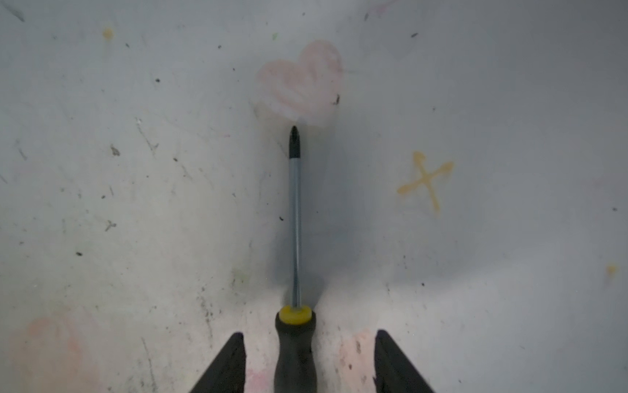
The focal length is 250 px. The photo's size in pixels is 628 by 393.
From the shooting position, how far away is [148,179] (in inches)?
4.28

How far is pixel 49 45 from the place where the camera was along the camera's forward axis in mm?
102

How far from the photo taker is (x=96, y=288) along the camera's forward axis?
11.2cm

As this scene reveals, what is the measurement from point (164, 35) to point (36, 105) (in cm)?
6.6

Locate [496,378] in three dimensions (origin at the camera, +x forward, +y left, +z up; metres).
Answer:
(0.124, -0.089, -0.083)

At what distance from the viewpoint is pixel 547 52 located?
0.112 m

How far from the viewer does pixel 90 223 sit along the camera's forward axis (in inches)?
4.30

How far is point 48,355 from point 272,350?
0.366ft

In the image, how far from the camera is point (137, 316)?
0.114 m

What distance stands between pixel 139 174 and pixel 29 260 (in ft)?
0.222

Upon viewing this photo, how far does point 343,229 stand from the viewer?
11.5 centimetres

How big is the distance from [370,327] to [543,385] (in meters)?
0.090

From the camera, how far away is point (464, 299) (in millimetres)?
120

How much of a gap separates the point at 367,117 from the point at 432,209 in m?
0.049

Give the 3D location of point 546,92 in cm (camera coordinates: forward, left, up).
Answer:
(11.3, -10.2, 4.3)

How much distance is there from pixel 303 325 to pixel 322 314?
15 mm

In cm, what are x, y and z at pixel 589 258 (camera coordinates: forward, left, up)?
(12.0, -12.7, -2.7)

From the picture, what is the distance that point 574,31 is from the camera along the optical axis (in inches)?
4.40
